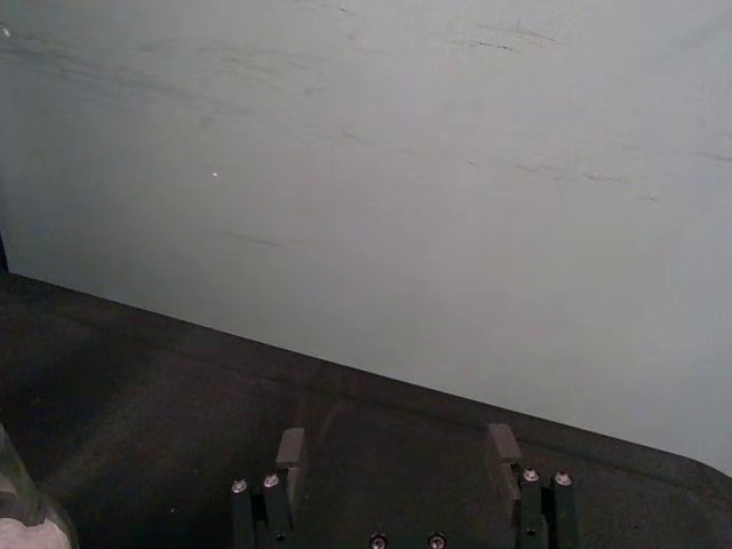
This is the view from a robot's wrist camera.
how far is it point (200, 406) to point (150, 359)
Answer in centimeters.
My estimate is 6.9 centimeters.
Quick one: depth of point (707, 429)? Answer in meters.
Maybe 0.658 meters.
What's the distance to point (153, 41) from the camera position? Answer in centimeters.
The depth is 59.1 centimeters.
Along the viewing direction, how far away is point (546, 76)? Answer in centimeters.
Maybe 51.1 centimeters.
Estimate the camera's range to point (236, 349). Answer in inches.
Roughly 14.8 inches.
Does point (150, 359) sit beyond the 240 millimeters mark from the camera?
yes
